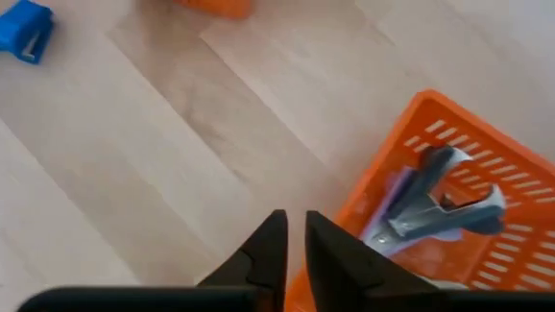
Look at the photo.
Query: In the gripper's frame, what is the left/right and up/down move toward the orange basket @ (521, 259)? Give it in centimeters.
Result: right by 13.3 centimeters and down by 5.3 centimeters
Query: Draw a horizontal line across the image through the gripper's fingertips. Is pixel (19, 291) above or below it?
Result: below
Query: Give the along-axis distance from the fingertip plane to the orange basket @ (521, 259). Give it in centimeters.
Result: 5.2 centimeters
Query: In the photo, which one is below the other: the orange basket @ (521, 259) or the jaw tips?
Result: the orange basket @ (521, 259)
